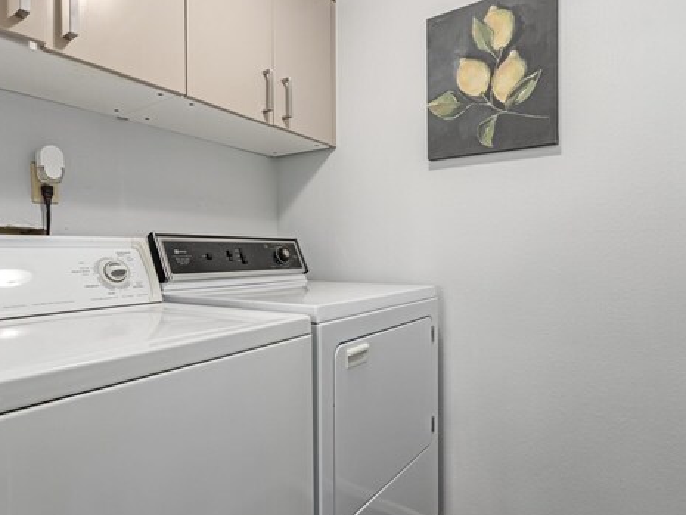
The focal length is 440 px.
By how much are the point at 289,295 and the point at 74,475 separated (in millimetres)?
810

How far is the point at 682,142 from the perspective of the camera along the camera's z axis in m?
1.33

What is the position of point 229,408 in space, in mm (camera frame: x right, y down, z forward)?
(-208, 273, 790)

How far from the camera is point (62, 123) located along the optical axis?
4.41ft

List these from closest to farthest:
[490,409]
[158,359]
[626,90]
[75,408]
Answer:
[75,408]
[158,359]
[626,90]
[490,409]

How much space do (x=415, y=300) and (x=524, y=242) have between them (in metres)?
0.44

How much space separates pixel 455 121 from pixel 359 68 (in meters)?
0.53

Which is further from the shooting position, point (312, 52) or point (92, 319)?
point (312, 52)

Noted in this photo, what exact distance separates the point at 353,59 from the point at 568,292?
128 centimetres

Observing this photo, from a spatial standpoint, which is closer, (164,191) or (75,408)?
(75,408)

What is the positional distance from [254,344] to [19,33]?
86 cm

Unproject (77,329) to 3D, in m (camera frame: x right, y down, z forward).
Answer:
(-0.53, 0.14, 0.85)

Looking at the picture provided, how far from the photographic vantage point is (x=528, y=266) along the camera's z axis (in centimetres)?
157

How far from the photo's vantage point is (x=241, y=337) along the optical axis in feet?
2.72

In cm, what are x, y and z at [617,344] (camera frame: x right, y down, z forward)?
(85, 27, 144)

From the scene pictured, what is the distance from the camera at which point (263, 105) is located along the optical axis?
61.1 inches

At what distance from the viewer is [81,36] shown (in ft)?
3.36

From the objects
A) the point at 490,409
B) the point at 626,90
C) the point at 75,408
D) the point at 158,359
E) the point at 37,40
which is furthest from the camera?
the point at 490,409

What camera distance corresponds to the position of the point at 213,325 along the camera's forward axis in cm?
89

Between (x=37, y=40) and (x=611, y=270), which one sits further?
(x=611, y=270)

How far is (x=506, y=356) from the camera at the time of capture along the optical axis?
1.62 meters

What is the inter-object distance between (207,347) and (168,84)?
0.85 meters

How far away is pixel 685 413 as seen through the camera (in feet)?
4.46
